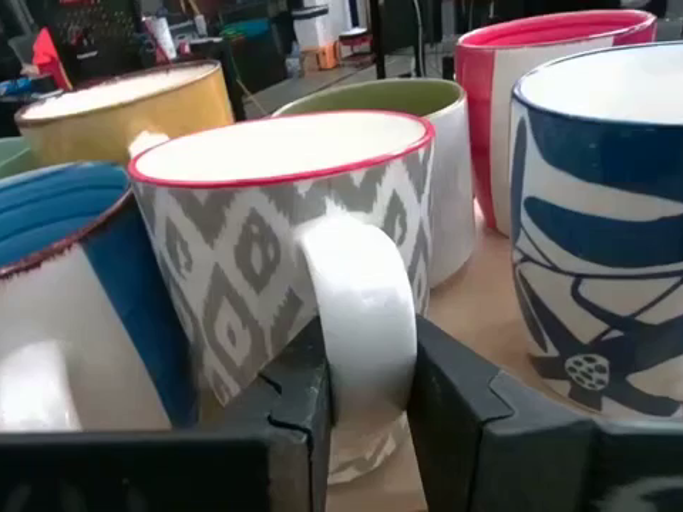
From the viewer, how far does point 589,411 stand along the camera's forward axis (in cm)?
16.0

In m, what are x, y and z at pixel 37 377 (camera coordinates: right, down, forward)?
(-0.068, 0.027, 0.099)

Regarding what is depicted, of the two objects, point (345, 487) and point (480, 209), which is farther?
point (480, 209)

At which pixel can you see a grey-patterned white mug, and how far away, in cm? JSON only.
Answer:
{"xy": [286, 214], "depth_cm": 9.6}

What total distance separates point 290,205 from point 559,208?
0.074 metres

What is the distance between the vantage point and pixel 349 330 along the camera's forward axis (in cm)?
8.2

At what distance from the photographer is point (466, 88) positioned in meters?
0.230

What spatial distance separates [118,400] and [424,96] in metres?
0.201

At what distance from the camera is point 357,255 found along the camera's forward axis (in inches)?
3.48

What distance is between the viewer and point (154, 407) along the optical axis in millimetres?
138

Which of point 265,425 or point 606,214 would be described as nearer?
point 265,425

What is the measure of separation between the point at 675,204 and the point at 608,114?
7.1 centimetres

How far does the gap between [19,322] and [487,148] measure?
0.684 feet

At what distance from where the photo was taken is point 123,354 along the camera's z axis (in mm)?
124

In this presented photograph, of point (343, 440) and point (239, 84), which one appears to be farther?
point (239, 84)

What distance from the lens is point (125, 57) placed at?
2.336 meters

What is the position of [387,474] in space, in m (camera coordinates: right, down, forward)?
(0.016, 0.075, 0.158)

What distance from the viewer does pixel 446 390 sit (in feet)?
0.239
